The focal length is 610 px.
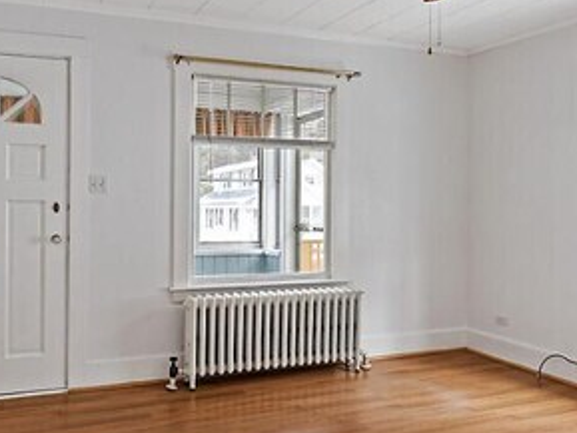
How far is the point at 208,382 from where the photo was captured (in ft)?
14.1

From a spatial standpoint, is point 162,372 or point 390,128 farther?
point 390,128

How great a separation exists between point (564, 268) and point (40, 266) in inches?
142

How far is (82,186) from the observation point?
3991 mm

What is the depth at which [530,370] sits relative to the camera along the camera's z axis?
472 centimetres

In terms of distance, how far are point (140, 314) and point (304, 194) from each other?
5.28 feet

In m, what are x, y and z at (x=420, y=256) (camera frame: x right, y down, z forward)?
(1.09, 0.33, 5.20)

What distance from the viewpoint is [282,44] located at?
4596 millimetres

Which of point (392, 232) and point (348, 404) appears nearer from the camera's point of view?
point (348, 404)

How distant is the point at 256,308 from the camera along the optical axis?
14.1 ft

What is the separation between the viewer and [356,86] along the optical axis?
4.89 metres

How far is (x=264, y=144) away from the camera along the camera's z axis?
4.58 metres

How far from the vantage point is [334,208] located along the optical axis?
4.82m

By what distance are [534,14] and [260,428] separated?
3.26m

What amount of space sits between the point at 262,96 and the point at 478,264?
91.2 inches

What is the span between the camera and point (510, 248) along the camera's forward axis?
4953 millimetres

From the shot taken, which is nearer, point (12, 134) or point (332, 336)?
point (12, 134)

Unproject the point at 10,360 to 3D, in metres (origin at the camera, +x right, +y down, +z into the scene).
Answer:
(-1.77, 0.92, 3.85)

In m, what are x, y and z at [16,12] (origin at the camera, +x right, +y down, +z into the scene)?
(-1.73, -1.30, 3.82)

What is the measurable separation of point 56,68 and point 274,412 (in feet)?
8.49

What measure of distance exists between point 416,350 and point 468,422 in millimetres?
1551
